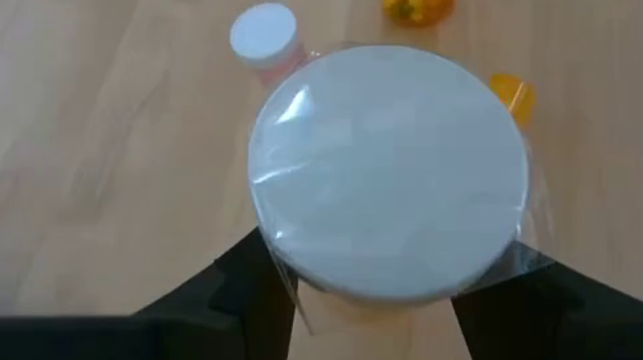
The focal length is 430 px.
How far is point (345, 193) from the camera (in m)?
0.064
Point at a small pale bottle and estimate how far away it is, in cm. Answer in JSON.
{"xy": [265, 35], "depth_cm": 16.0}
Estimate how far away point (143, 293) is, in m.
0.193
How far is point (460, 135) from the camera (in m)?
0.067
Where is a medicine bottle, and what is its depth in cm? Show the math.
Position in the image: (390, 171)
Edges: (248, 174), (528, 174)
Size in pixels = 528 − 248 = 280 px
Real size ≈ 4.3 cm
Depth = focal length × real size ÷ size in pixels = 430 × 4.3 ÷ 280 = 6.6 cm
